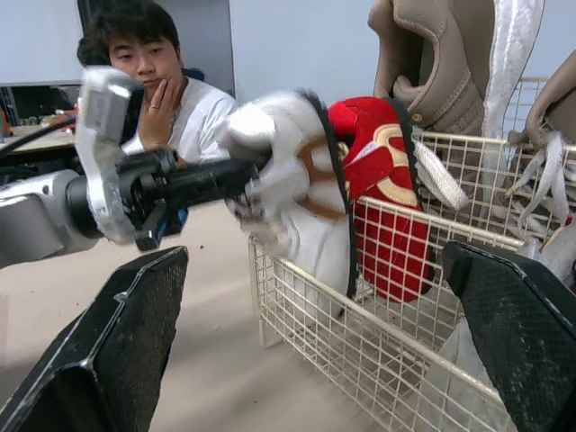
Seen from the camera, the point at x=541, y=198 lies at a depth of 0.21 meters.
Seen from the camera, the point at x=57, y=349 lies at a depth of 0.06 meters.
The point at x=541, y=162 has a depth from the camera of 0.22 meters.
Looking through the camera, the point at x=374, y=409 is about 0.26 meters away.
The depth of the point at x=290, y=120 is 0.23 meters.
The point at x=355, y=135 appears at a camera distance of 0.26 meters.
The point at x=368, y=169 lies at a distance from the point at x=541, y=198 of about 0.11 meters.
